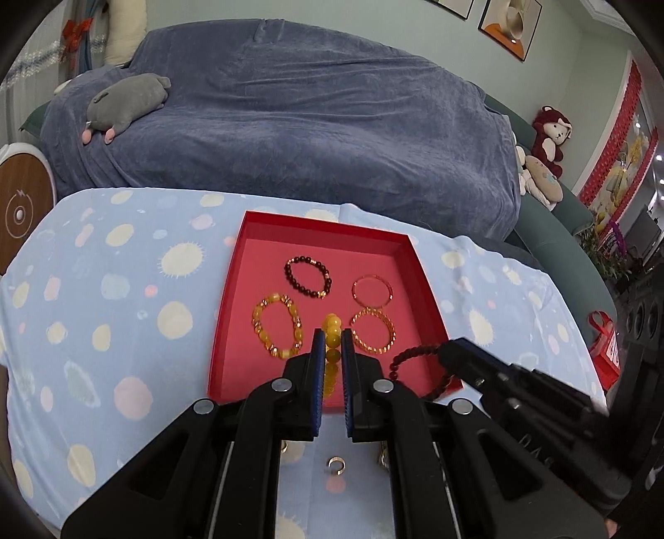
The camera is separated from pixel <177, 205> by 37.3 centimetres.
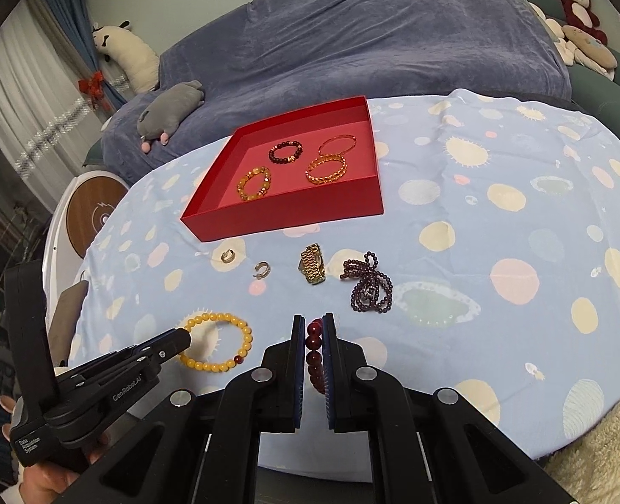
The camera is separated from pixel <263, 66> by 108.3 centimetres.
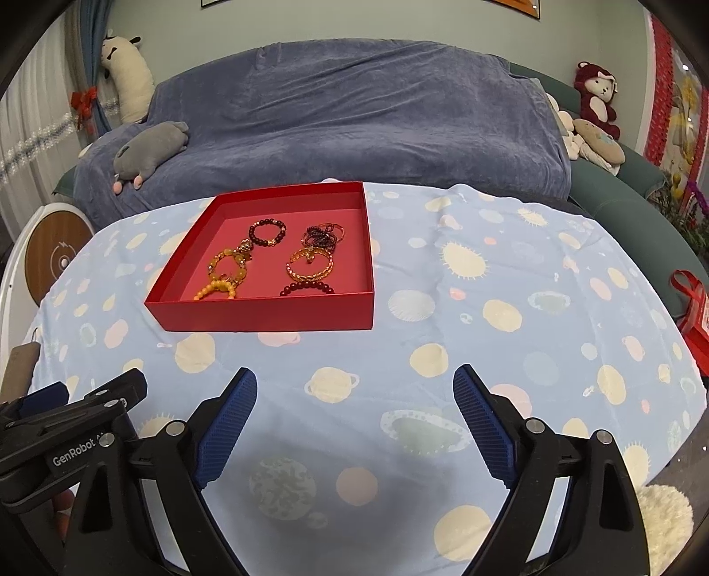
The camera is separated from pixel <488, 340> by 24.8 centimetres.
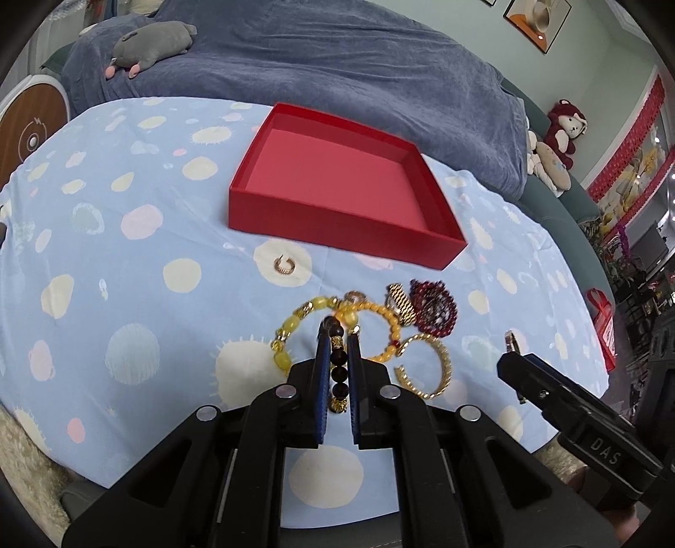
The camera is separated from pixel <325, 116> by 35.1 centimetres.
